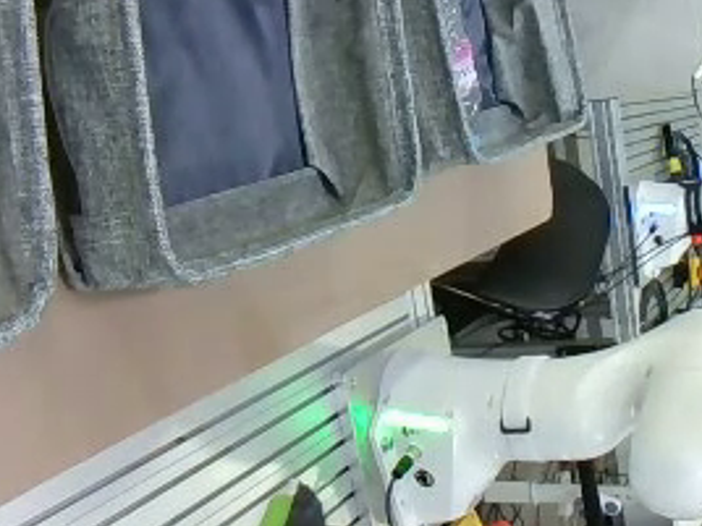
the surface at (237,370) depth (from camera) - 0.636 m
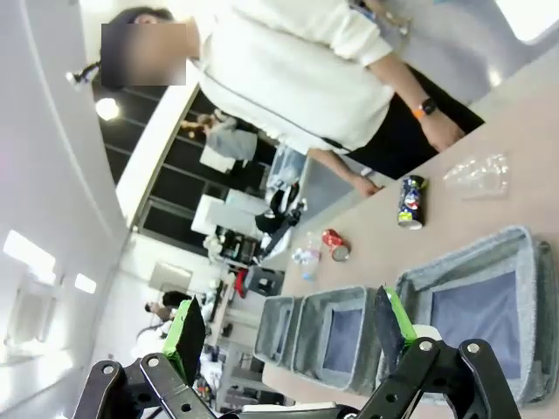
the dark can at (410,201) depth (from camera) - 0.617 m
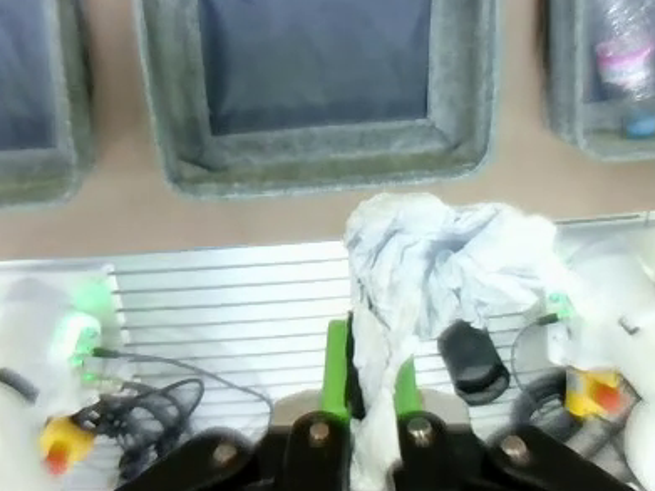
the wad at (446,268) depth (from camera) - 0.136 m
